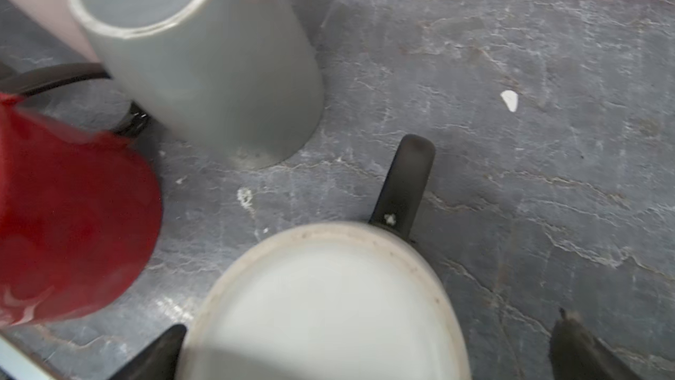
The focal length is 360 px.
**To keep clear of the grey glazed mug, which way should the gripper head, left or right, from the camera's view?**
right

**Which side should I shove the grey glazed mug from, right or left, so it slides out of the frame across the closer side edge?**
right

